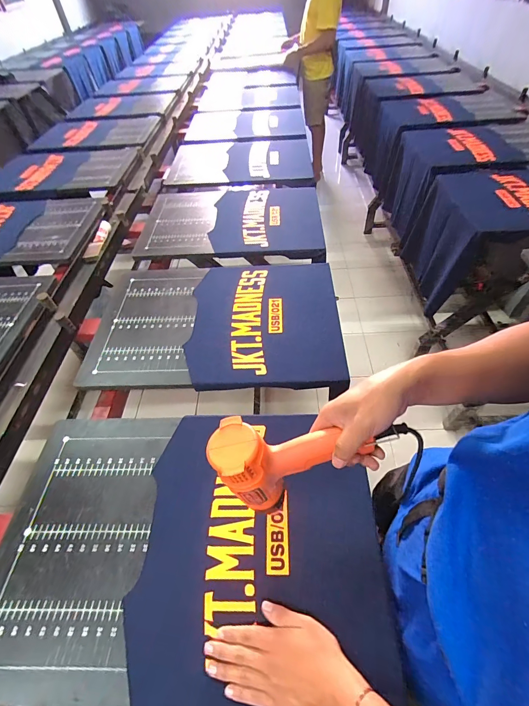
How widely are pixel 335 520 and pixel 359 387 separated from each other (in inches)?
11.65

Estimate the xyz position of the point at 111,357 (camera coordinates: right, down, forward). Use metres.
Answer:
(-0.358, 0.010, 0.759)

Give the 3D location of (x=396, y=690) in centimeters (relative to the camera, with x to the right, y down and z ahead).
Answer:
(16.0, 40.7, 38.2)

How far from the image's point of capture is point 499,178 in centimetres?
125.7

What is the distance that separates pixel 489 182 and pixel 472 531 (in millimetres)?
1401

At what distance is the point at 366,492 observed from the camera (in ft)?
1.817

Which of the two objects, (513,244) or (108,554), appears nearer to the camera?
(108,554)

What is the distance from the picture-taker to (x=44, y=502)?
557mm

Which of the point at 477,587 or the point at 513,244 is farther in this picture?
the point at 513,244

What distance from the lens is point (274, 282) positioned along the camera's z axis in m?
0.902

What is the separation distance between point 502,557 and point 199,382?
56.2 cm

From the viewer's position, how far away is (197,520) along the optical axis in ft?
1.704

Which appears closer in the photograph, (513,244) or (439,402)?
(439,402)

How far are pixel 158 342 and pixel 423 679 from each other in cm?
74.0

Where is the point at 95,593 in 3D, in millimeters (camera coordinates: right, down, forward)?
(-247, 351, 469)

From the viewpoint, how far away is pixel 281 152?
1.681 meters

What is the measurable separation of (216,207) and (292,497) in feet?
3.499

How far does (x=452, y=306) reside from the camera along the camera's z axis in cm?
197.0

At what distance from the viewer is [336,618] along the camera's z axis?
0.436 meters

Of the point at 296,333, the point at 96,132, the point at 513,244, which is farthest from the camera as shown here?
the point at 96,132

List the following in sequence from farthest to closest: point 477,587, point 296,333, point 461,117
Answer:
point 461,117 → point 296,333 → point 477,587

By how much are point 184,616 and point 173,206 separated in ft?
4.046

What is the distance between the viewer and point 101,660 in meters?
0.423
